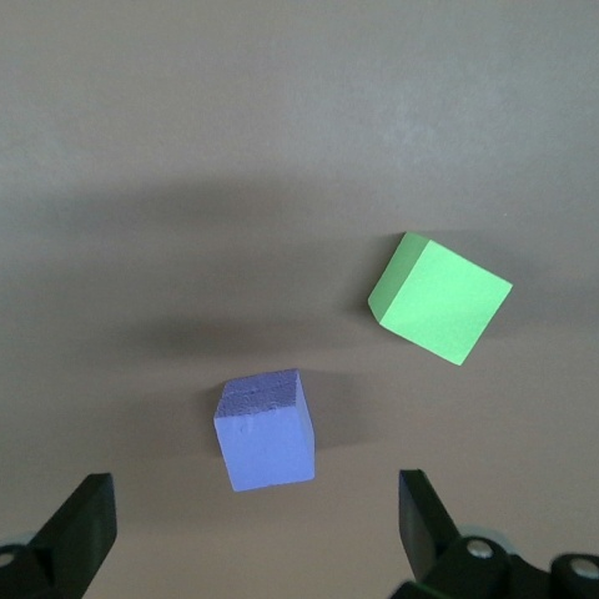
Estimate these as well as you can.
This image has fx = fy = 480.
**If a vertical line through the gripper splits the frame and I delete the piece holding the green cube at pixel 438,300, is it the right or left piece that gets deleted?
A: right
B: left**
A: right

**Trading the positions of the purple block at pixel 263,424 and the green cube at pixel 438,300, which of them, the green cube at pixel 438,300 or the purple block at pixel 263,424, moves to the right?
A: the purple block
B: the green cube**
A: the purple block

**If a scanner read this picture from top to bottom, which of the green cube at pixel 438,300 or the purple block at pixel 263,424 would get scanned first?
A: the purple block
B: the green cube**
B: the green cube

